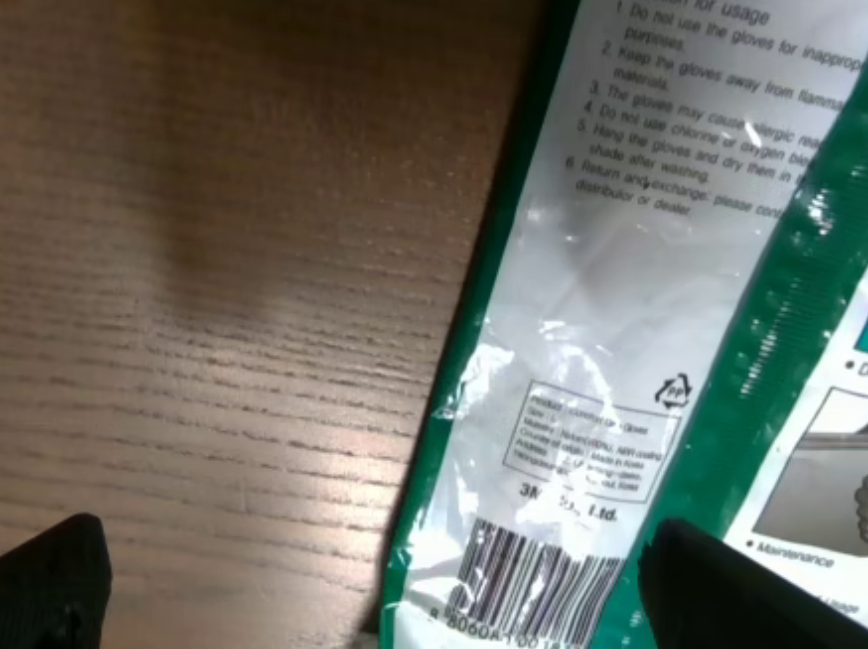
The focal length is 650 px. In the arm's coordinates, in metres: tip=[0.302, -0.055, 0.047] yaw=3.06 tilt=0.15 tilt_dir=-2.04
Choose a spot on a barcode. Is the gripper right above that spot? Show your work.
Barcode: at (533, 592)
Where the gripper would land: (354, 391)
Gap right in the picture: about 0.042 m
Gap up in the picture: about -0.047 m
Picture right, in the arm's axes = (cos(yaw), sin(yaw)) = (cos(3.06), sin(3.06)) = (-0.997, 0.082)
Picture up, in the arm's axes = (-sin(yaw), cos(yaw)) = (-0.082, -0.997)
Move = gap right * picture right + gap up * picture up = 0.042 * (-0.997, 0.082) + (-0.047) * (-0.082, -0.997) = (-0.038, 0.050) m
Goal = tip + move = (0.302, -0.055) + (-0.038, 0.050) = (0.264, -0.005) m
Length of the move = sqrt((-0.038)^2 + 0.050^2) = 0.063 m
Lined up (within 0.02 m)? 0.063 >= 0.02, so no
